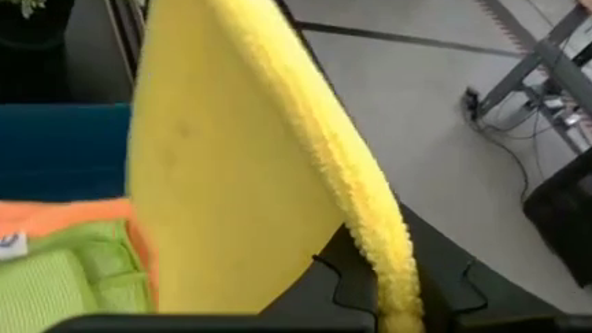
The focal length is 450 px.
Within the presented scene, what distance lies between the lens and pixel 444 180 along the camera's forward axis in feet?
6.711

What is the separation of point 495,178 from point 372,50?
0.953m

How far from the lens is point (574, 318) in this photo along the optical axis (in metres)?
0.034

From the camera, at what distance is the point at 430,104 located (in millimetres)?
2345

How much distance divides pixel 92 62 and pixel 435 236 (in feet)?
1.286

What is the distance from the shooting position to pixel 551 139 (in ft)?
8.826

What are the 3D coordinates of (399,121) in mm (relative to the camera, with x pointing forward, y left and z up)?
(2144, -509, 222)

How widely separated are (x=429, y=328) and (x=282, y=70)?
0.053 metres

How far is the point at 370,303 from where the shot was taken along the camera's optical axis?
6.2 centimetres

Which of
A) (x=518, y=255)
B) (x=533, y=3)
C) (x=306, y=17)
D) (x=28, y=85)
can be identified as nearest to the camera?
(x=28, y=85)

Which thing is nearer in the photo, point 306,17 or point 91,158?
point 91,158

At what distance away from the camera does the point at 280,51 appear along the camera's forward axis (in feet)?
0.285

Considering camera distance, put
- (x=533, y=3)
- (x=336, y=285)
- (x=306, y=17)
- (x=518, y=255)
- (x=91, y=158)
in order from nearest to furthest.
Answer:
(x=336, y=285) → (x=91, y=158) → (x=518, y=255) → (x=306, y=17) → (x=533, y=3)

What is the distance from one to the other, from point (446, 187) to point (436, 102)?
58.4cm

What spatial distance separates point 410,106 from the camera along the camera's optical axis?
2.253 m

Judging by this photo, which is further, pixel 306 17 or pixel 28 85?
pixel 306 17

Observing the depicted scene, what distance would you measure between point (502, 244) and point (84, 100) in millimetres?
2001

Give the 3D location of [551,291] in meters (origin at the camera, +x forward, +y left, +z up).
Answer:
(1.960, -1.174, -0.575)

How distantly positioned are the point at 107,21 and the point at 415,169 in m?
1.732

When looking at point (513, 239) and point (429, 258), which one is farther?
point (513, 239)

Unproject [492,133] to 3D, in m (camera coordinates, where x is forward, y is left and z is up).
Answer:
(2.470, -1.136, 0.189)

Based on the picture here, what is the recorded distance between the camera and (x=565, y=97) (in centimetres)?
241.0

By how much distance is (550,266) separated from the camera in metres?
2.053
